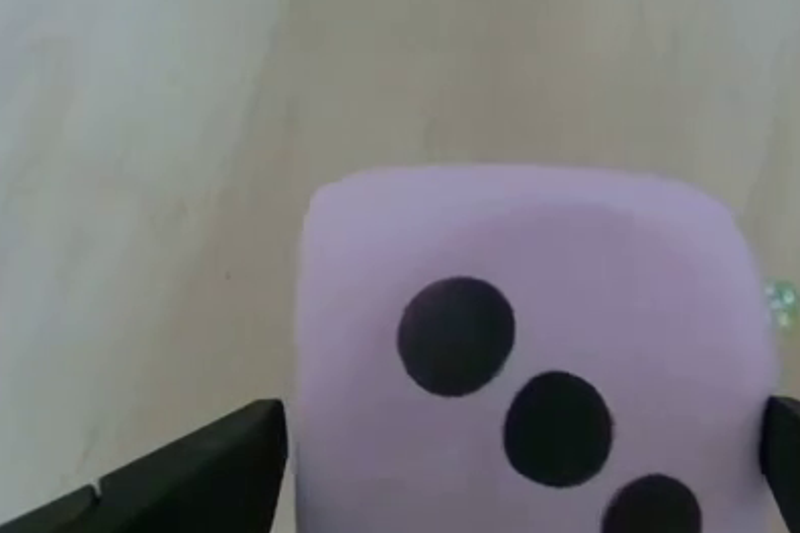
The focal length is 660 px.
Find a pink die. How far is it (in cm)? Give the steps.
Position in the image: (521, 442)
Opposite edges: (292, 410), (757, 429)
Apparent size = sqrt((757 - 292)^2 + (429 - 410)^2) = 465 px
Actual size: about 7.6 cm
Distance from the camera = focal length * actual size / apparent size = 660 * 7.6 / 465 = 10.8 cm
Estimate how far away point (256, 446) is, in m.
0.094
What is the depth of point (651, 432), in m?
0.108
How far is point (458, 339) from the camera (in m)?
0.110
